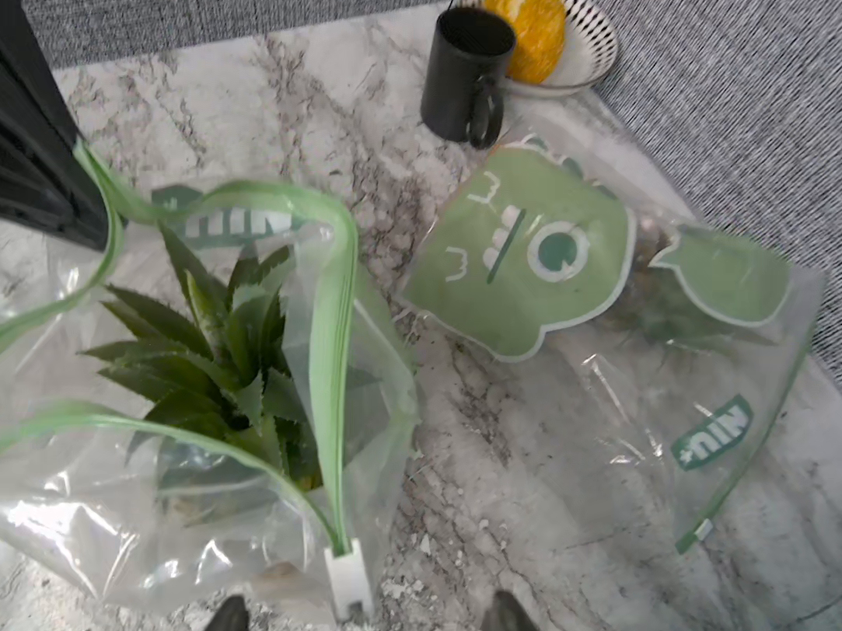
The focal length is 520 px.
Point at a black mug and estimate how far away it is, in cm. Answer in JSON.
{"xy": [459, 105], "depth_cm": 54.6}
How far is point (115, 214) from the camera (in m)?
0.167
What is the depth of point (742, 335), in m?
0.394
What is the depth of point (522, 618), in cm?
8.7
